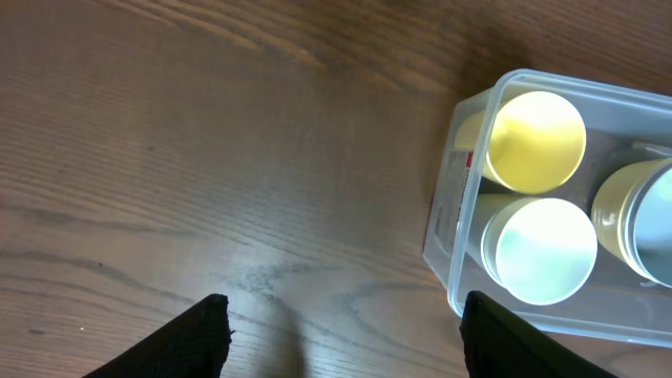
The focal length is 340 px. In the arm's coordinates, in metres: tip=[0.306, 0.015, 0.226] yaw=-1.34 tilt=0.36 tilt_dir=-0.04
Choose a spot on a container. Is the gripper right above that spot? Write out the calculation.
Container: pixel (620, 309)
Where the gripper would land: (312, 197)
Error right in the picture ≈ 0.341 m
Error up in the picture ≈ -0.125 m
Picture right, in the arm's axes = (cos(yaw), sin(yaw)) = (cos(-1.34), sin(-1.34)) = (0.229, -0.973)
Picture up, in the arm's axes = (-sin(yaw), cos(yaw)) = (0.973, 0.229)
Move = error right * picture right + error up * picture up = 0.341 * (0.229, -0.973) + (-0.125) * (0.973, 0.229) = (-0.044, -0.360) m
Goal = tip + move = (0.306, 0.015) + (-0.044, -0.360) = (0.262, -0.345) m
Length of the move = sqrt((-0.044)^2 + (-0.360)^2) = 0.363 m
Lined up (within 0.02 m)? 0.363 >= 0.02, so no
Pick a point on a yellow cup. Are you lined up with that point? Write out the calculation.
Yellow cup: pixel (538, 141)
Where the gripper would land: (312, 197)
Error right in the picture ≈ 0.190 m
Error up in the picture ≈ 0.056 m
Picture right, in the arm's axes = (cos(yaw), sin(yaw)) = (cos(-1.34), sin(-1.34)) = (0.229, -0.973)
Picture up, in the arm's axes = (-sin(yaw), cos(yaw)) = (0.973, 0.229)
Move = error right * picture right + error up * picture up = 0.190 * (0.229, -0.973) + 0.056 * (0.973, 0.229) = (0.098, -0.172) m
Goal = tip + move = (0.306, 0.015) + (0.098, -0.172) = (0.404, -0.157) m
Length of the move = sqrt(0.098^2 + (-0.172)^2) = 0.198 m
Lined up (within 0.02 m)? 0.198 >= 0.02, so no
